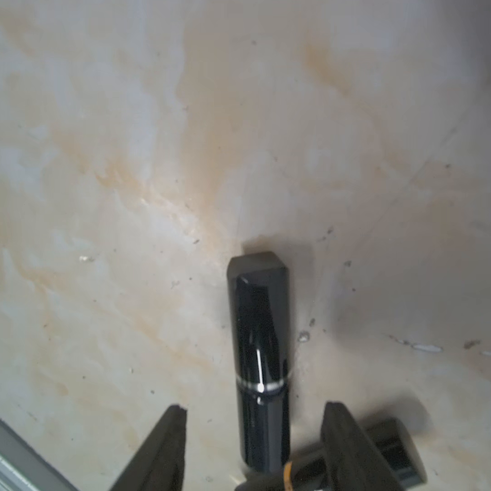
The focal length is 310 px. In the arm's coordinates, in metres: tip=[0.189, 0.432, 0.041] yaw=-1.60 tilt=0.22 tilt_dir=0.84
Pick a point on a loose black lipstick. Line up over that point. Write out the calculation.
Loose black lipstick: at (261, 357)
Spot straight below the gripper: (258, 392)
Offset right in the picture ≈ 0.001 m
Offset up in the picture ≈ 0.014 m
Picture right, in the arm's axes = (cos(yaw), sin(yaw)) = (cos(-1.60), sin(-1.60)) = (-0.029, -1.000)
Picture up, in the arm's axes = (-sin(yaw), cos(yaw)) = (1.000, -0.029)
Move = offset right × picture right + offset up × picture up = 0.001 × (-0.029, -1.000) + 0.014 × (1.000, -0.029) = (0.014, -0.001) m
New position = tip + move = (0.189, 0.432) + (0.014, -0.001) = (0.203, 0.431) m
Distance to move = √(0.014² + (-0.001)²) = 0.014 m
Lined up before the move (within 0.02 m)? 0.014 < 0.02, so yes
